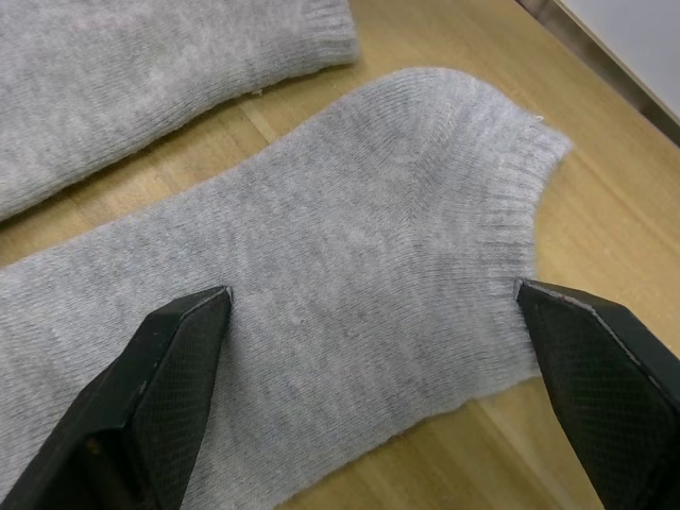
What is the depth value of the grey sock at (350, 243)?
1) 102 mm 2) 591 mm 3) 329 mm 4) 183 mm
1) 102 mm
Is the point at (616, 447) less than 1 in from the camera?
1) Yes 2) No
2) No
